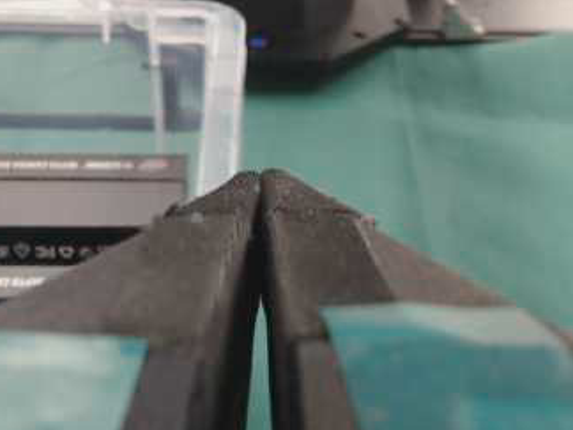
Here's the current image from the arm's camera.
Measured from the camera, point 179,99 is 52.1 cm away.
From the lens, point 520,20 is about 80.0 cm away.
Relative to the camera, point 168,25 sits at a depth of 50.4 cm.
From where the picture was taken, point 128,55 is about 51.5 cm away.
